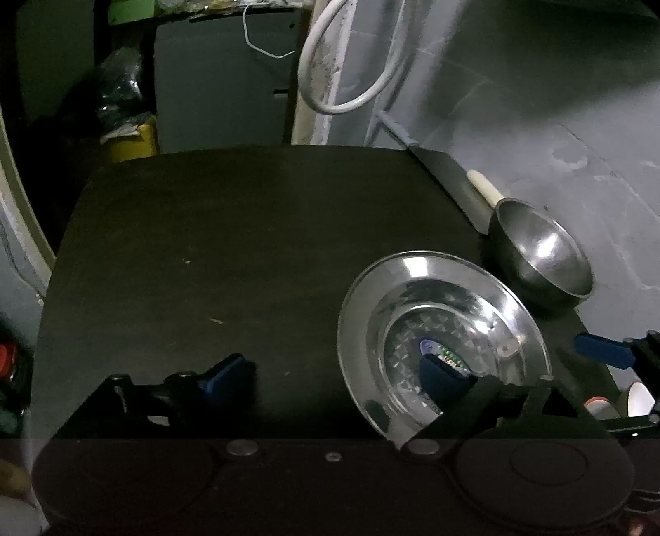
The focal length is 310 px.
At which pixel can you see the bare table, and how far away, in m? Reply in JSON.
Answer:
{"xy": [230, 231], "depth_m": 0.250}

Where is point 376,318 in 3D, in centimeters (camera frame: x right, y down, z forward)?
(2.7, 2.3, 19.4)

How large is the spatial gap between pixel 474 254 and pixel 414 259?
0.11m

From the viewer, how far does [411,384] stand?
0.581 feet

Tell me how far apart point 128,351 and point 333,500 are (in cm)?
17.0

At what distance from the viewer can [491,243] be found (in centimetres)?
26.5

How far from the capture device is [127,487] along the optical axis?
38 millimetres

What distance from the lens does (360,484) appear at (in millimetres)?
48

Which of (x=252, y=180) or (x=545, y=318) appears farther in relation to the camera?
(x=252, y=180)

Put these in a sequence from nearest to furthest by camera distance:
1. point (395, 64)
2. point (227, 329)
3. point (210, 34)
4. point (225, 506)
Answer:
point (225, 506) → point (227, 329) → point (395, 64) → point (210, 34)

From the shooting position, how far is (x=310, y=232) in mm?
265

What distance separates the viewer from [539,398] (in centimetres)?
7.7

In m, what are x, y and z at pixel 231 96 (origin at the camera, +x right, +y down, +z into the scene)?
(-0.318, -0.577, 0.788)

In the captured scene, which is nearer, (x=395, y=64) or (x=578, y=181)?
(x=578, y=181)

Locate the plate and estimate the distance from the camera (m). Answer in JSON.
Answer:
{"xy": [416, 288], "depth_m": 0.213}

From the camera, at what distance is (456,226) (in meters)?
0.32

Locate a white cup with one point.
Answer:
[639,400]

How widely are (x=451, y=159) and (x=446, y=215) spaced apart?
0.18m

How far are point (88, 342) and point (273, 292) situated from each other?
0.14 metres

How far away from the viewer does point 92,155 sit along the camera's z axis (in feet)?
3.45
